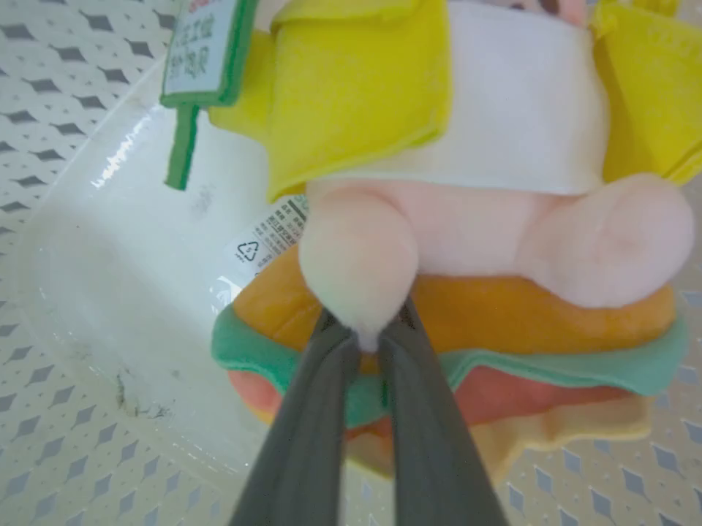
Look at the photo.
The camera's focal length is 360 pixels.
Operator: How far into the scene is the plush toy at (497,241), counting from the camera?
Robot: ~3.5 in
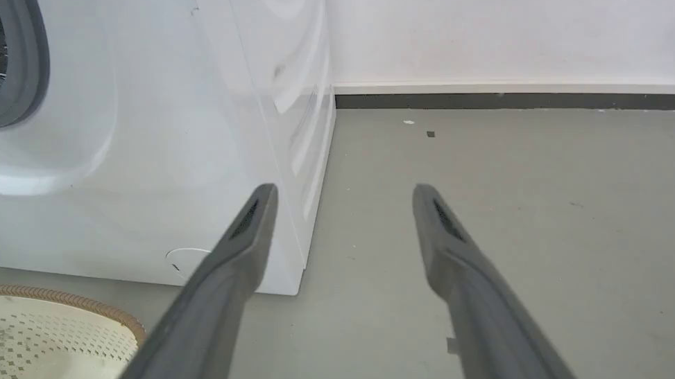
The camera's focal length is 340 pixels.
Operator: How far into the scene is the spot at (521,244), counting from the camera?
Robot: ~21.8 in
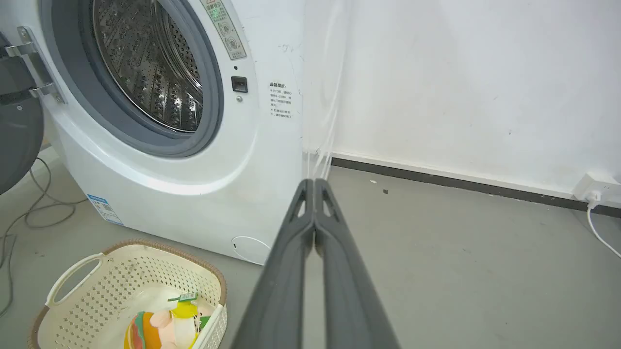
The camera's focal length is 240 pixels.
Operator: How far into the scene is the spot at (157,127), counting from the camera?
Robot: ~21.0 in
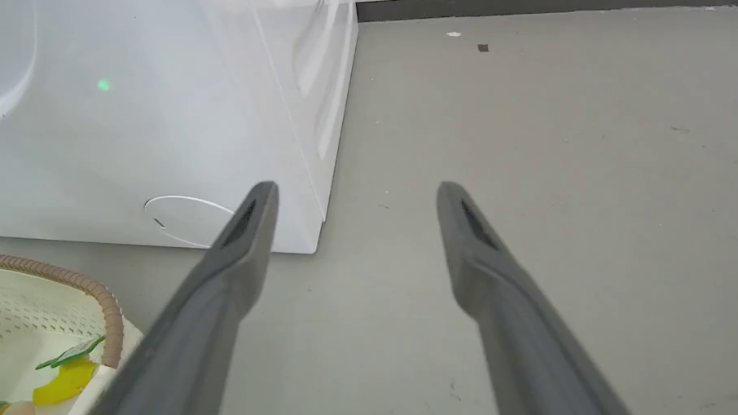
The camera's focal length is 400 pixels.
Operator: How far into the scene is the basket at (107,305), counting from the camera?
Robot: ~11.8 in
